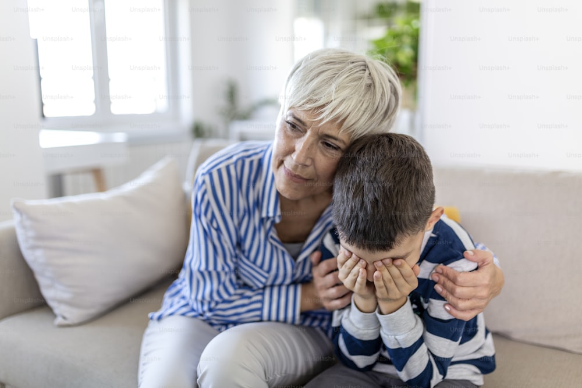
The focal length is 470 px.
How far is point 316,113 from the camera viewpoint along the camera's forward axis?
102cm

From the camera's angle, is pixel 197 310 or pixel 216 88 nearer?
pixel 197 310

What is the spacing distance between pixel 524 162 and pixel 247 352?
139cm

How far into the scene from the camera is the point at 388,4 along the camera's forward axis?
4582 mm

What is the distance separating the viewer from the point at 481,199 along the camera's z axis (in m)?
1.35

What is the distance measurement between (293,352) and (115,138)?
159 cm

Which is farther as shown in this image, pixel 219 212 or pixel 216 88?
pixel 216 88

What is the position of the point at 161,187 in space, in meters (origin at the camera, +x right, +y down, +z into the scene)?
(-0.44, -0.02, 1.58)

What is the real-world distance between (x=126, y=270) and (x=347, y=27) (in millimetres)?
3994

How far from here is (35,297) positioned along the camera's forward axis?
4.53 ft

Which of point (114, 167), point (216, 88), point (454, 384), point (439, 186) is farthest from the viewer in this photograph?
point (216, 88)

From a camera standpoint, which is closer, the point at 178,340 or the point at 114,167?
the point at 178,340

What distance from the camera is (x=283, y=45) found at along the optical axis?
4.58m

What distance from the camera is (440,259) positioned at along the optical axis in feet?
3.35

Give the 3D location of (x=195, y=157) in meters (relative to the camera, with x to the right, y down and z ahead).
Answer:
(-0.35, -0.13, 1.71)

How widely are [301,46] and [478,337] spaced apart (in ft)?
13.6

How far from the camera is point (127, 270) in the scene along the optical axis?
1400 millimetres

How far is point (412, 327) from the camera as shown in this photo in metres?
0.96

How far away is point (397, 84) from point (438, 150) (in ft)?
3.49

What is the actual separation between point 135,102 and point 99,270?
2710 millimetres

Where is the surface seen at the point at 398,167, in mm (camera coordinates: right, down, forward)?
(209, -51, 902)

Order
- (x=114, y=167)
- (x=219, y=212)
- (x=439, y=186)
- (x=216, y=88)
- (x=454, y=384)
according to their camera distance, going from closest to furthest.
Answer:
(x=454, y=384) → (x=219, y=212) → (x=439, y=186) → (x=114, y=167) → (x=216, y=88)

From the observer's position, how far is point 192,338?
115cm
